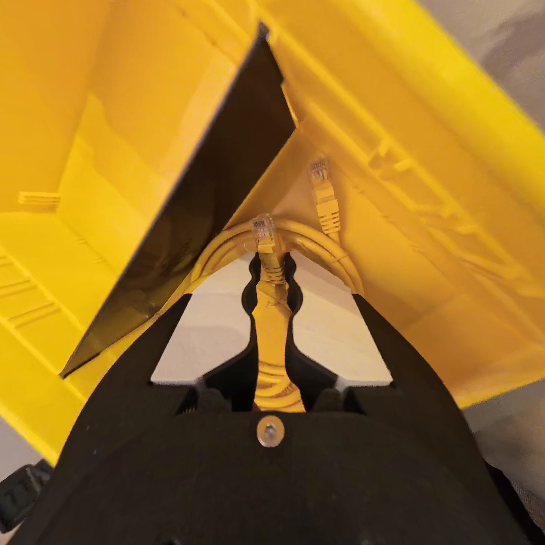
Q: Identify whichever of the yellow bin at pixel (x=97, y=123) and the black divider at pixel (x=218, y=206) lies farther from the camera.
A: the yellow bin
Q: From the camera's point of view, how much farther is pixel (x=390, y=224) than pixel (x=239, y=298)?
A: By about 1.6 inches.
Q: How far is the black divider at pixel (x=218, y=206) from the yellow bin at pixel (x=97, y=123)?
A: Approximately 5.2 inches.
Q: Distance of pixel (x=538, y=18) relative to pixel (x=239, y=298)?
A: My estimate is 6.7 inches.
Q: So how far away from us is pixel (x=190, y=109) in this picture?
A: Depth: 5.6 inches.
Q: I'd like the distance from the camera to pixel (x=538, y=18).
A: Pixel (x=538, y=18) sits about 3.7 inches away.
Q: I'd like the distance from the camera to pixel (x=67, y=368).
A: I'd say 5.2 inches.
